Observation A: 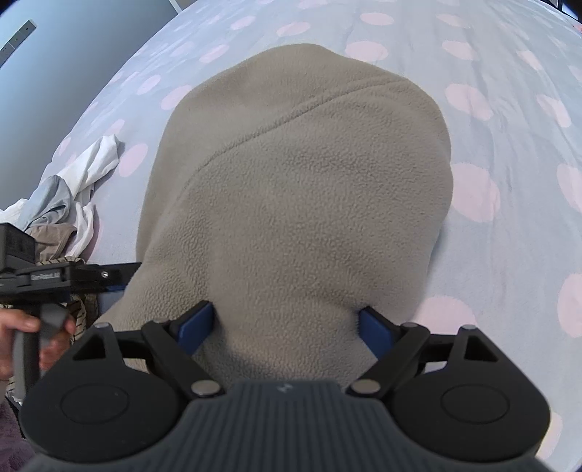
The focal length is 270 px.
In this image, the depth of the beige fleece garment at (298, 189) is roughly 4.8 inches.
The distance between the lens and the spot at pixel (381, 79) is 5.2 inches.
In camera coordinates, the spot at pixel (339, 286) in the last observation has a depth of 4.8 inches.
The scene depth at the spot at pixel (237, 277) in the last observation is 4.8 inches.
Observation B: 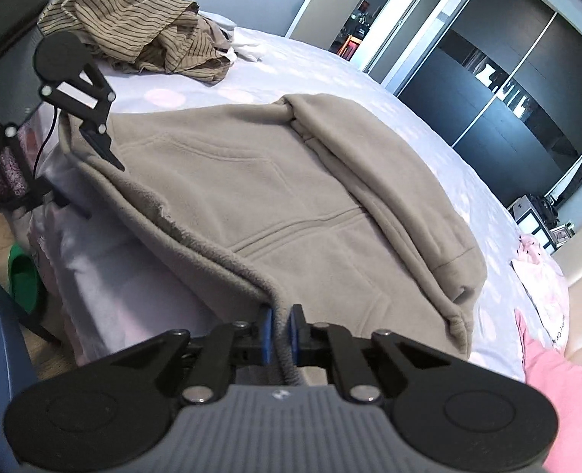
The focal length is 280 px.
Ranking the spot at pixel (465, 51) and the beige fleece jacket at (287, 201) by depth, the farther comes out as the spot at pixel (465, 51).
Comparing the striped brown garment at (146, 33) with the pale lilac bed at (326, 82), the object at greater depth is the pale lilac bed.
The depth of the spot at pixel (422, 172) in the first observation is 5.1 inches.
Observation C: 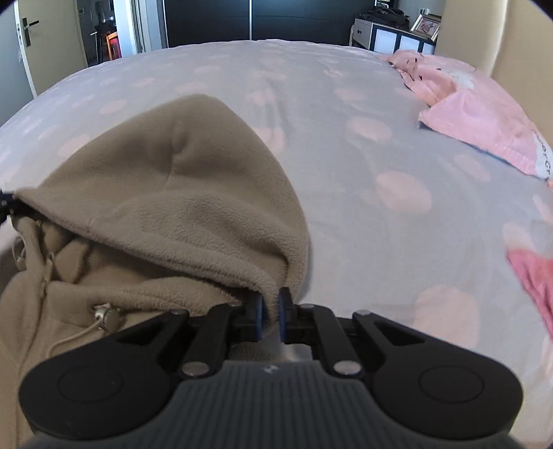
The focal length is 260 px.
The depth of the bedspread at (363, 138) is 12.7 inches.
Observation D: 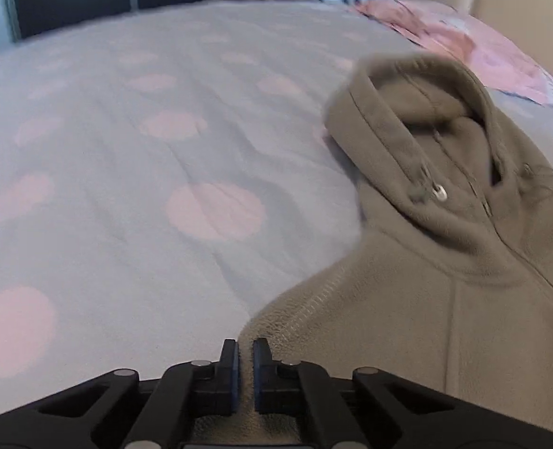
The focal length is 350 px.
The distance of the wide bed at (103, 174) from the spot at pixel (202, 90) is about 8.0 inches.
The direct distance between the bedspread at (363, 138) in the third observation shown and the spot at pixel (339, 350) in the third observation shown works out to 12.6 inches.
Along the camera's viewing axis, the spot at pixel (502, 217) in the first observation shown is 8.5 inches out.
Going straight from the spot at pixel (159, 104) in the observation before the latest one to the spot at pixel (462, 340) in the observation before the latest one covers 21.1 inches.
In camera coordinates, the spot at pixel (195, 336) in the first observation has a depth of 4.1 inches.
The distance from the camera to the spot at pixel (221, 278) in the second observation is 5.5 inches.
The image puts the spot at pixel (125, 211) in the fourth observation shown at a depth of 10.5 inches.
